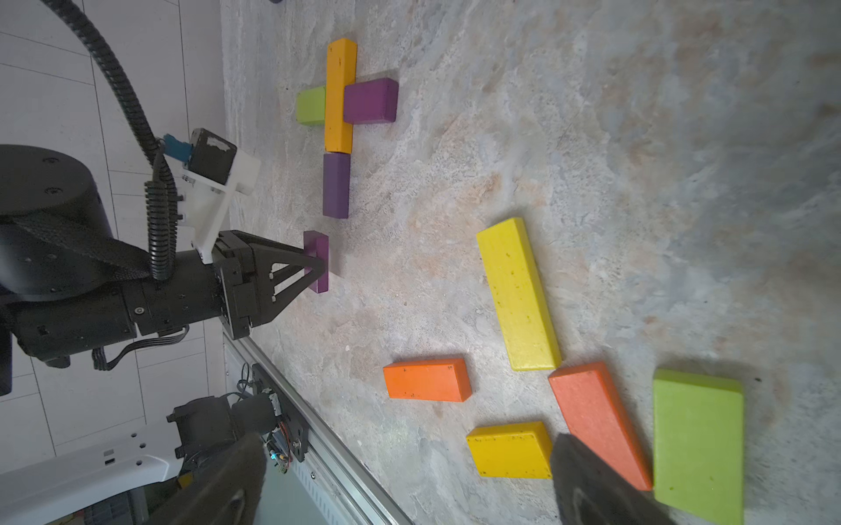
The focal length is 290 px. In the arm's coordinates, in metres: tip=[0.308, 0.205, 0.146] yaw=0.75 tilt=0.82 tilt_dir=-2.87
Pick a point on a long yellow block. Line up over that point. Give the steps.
Long yellow block: pixel (340, 95)
Spot straight below the gripper: (545, 349)
Error right in the image ≈ -0.200 m
Error up in the image ≈ 0.193 m
Image right, in the arm's axes = (cos(yaw), sin(yaw)) = (cos(0.75), sin(0.75)) = (0.732, 0.682)
Image up, in the arm's axes = (-sin(yaw), cos(yaw)) = (-0.682, 0.732)
Move = error right × image right + error up × image up = -0.200 × (0.732, 0.682) + 0.193 × (-0.682, 0.732) = (-0.278, 0.005) m
Target = tip + move = (0.308, 0.205) + (-0.278, 0.005) = (0.030, 0.210) m
Length of the move = √((-0.278)² + 0.005²) = 0.278 m
Lined up before moving (within 0.02 m)? 0.278 ≥ 0.02, so no
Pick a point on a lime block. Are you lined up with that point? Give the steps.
Lime block: pixel (311, 106)
Spot straight below the gripper: (545, 349)
Error right in the image ≈ -0.255 m
Error up in the image ≈ 0.198 m
Image right, in the arm's axes = (cos(yaw), sin(yaw)) = (cos(0.75), sin(0.75)) = (0.732, 0.682)
Image up, in the arm's axes = (-sin(yaw), cos(yaw)) = (-0.682, 0.732)
Move = error right × image right + error up × image up = -0.255 × (0.732, 0.682) + 0.198 × (-0.682, 0.732) = (-0.322, -0.029) m
Target = tip + move = (0.308, 0.205) + (-0.322, -0.029) = (-0.014, 0.176) m
Length of the move = √((-0.322)² + (-0.029)²) = 0.323 m
Lined up (within 0.02 m)? 0.323 ≥ 0.02, so no
